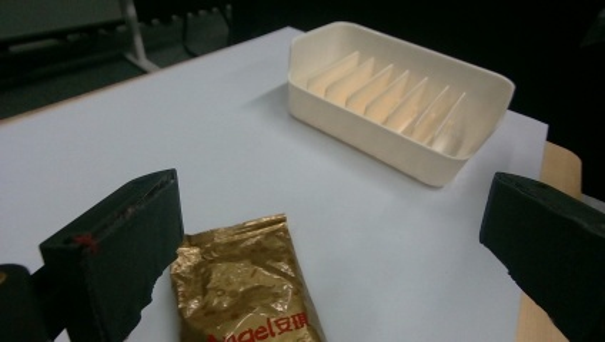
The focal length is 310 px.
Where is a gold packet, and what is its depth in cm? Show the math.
Pixel: (244, 302)
Edge pixels: (177, 302), (301, 277)
Size in pixels = √((301 − 177)² + (302 − 277)²) = 126 px
Real size ≈ 8.4 cm
Depth = focal length × real size / size in pixels = 310 × 8.4 / 126 = 20.7 cm
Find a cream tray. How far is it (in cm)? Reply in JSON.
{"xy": [413, 104], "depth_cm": 36.5}
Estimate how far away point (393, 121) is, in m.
0.33
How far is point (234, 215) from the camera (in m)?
0.28
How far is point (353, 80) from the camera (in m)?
0.38
